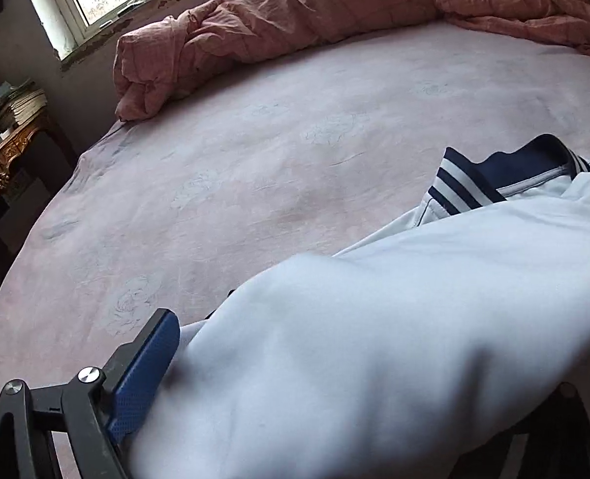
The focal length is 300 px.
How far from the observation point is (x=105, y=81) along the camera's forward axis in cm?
89.7

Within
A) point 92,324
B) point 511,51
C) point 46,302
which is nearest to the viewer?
point 92,324

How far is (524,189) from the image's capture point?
0.197 metres

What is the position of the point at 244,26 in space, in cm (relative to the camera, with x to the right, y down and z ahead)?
(-12.3, -53.1, 60.9)

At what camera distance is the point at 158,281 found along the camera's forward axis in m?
0.253

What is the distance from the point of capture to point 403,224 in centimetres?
21.0

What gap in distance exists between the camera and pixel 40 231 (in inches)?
17.38

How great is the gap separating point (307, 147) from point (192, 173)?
6.13 inches

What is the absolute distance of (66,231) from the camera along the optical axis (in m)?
0.393

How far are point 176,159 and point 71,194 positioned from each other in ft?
1.038

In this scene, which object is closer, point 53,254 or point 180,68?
point 53,254

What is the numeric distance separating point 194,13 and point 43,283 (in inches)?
29.75

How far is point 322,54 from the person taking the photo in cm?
60.0

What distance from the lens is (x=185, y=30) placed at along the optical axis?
59.6 centimetres

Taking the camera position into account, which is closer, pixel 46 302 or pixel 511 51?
pixel 46 302

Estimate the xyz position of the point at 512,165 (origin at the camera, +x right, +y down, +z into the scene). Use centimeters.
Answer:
(19.7, -6.4, 21.4)

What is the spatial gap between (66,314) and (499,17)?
1.034 m

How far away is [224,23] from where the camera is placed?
0.601 meters

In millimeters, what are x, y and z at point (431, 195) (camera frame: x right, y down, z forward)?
(98, -31, 200)

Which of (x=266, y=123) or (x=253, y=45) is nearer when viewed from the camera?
(x=266, y=123)

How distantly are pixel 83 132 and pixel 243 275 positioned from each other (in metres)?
1.254

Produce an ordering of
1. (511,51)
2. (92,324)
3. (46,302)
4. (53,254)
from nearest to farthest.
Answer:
1. (92,324)
2. (46,302)
3. (53,254)
4. (511,51)

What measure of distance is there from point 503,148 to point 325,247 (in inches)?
8.19
